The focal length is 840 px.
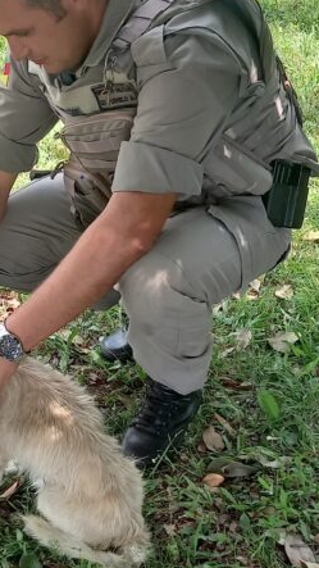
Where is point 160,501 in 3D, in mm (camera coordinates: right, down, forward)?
(5, 799, 3043)

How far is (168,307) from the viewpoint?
2.81m

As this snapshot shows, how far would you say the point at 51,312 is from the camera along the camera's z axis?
2.52 meters

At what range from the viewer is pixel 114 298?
3.38m

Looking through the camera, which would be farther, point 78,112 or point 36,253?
point 36,253

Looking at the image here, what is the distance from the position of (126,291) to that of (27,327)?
50 centimetres

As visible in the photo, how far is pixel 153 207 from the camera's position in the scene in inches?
100

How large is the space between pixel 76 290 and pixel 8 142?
81cm

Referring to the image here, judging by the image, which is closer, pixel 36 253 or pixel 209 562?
pixel 209 562

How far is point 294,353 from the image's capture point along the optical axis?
3695mm

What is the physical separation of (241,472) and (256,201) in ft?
3.28

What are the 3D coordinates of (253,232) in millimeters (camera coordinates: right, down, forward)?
(324, -176, 2998)

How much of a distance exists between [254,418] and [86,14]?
168 cm

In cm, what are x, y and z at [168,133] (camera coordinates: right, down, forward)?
(2, -43, 249)

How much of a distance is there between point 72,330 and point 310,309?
3.60 feet

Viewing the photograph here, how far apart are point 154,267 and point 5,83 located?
36.2 inches

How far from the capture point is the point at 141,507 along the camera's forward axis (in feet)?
9.13

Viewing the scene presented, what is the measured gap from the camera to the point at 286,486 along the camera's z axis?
10.2 ft

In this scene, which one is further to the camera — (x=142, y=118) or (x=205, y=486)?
(x=205, y=486)

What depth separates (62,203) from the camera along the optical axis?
335 centimetres

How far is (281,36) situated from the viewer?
595cm
